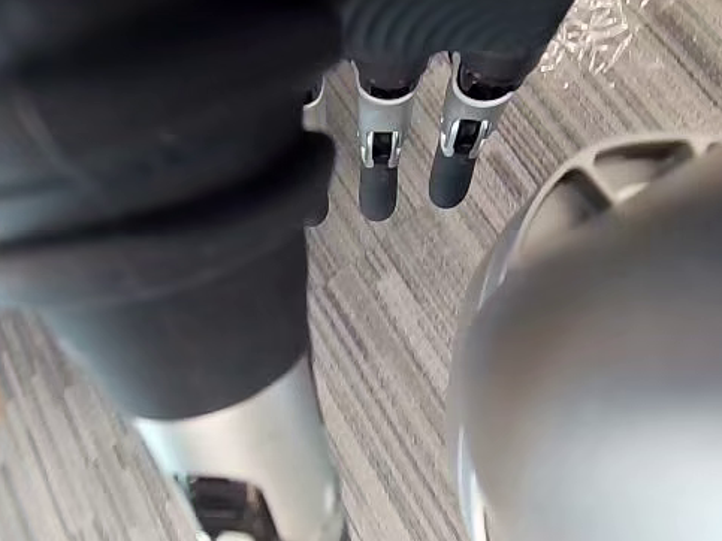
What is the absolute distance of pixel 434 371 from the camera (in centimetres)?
60.4

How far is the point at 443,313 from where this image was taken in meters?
0.607

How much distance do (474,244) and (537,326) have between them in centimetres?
52.0

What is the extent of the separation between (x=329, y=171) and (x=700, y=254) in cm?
5.7

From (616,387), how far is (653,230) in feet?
0.091

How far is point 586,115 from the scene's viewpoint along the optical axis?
56.3cm

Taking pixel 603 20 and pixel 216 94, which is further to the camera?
pixel 603 20

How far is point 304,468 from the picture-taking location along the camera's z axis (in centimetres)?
6.1

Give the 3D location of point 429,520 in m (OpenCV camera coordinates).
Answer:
(0.093, 0.338, 0.588)

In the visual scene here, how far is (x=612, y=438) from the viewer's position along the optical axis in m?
0.072

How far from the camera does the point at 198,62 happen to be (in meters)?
0.043

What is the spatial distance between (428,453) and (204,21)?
62.5 centimetres

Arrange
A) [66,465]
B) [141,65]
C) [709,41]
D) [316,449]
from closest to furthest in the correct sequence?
[141,65]
[316,449]
[709,41]
[66,465]

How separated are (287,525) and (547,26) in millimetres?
89

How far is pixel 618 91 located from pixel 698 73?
0.245 ft

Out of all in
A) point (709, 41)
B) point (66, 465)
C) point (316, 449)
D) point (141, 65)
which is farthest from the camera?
point (66, 465)

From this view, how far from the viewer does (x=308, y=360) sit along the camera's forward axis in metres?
0.066

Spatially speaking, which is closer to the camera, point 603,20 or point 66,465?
point 603,20

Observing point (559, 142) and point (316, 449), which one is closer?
point (316, 449)

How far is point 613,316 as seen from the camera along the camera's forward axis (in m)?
0.079

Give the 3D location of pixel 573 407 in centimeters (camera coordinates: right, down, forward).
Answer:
(3.6, 2.4, 7.9)

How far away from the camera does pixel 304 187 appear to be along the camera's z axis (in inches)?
2.18

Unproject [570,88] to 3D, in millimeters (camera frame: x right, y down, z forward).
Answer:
(240, -208, 571)
